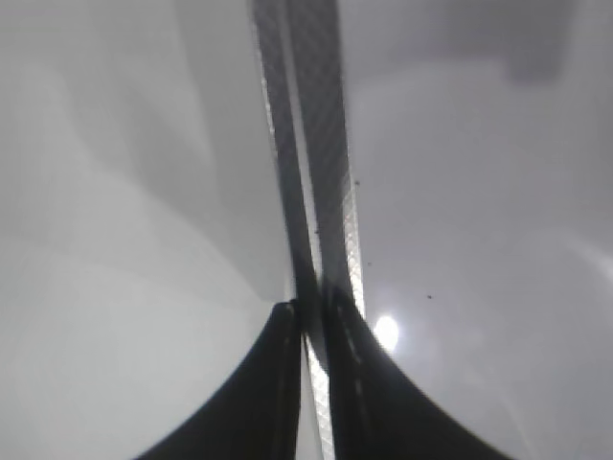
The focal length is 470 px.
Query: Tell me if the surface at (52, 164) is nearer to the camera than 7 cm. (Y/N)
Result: N
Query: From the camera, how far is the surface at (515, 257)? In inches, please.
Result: 5.1 in
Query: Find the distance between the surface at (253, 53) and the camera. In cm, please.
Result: 10.6 cm
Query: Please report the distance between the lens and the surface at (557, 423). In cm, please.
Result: 15.9 cm
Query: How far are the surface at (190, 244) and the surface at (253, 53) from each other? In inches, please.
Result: 2.1 in
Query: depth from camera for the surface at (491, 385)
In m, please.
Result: 0.151 m
